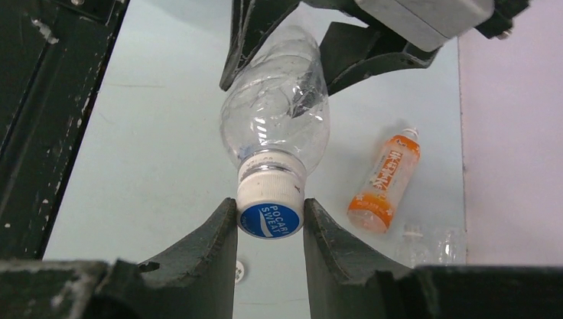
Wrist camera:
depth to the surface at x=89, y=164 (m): 0.370
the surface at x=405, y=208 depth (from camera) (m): 0.606
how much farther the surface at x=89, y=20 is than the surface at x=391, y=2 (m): 0.300
